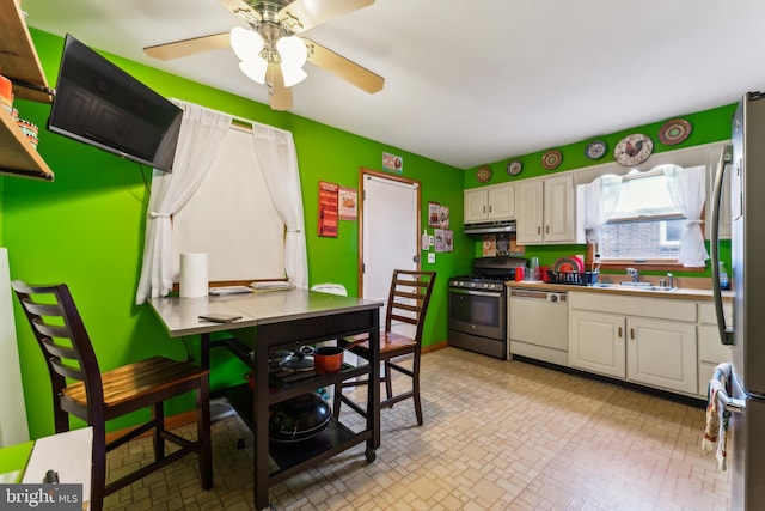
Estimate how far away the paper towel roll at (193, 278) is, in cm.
198.0
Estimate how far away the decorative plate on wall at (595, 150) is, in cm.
330.7
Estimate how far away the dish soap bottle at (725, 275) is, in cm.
250.6
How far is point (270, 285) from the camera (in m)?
2.439
